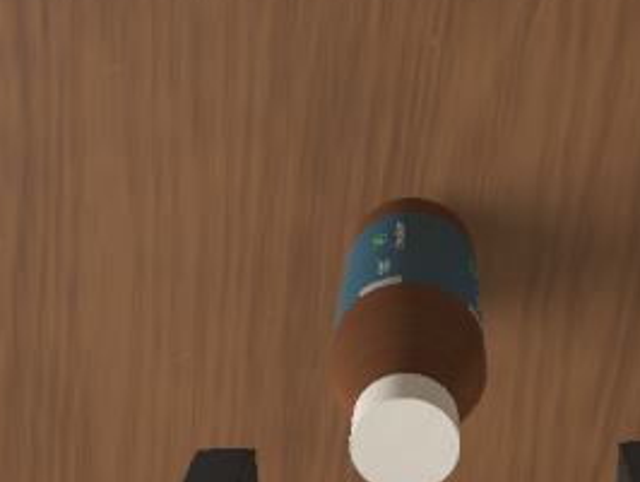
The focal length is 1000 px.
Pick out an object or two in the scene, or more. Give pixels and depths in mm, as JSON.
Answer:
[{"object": "bottle", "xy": [407, 343], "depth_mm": 294}]

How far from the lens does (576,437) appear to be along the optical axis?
0.421m

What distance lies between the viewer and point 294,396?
0.426 meters

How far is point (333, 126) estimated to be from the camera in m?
0.379

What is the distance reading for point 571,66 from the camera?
36.0 centimetres

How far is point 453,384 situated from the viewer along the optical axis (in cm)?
29.2

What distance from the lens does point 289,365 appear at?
1.379 feet

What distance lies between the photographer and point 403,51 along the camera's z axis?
365 millimetres

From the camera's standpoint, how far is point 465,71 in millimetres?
365
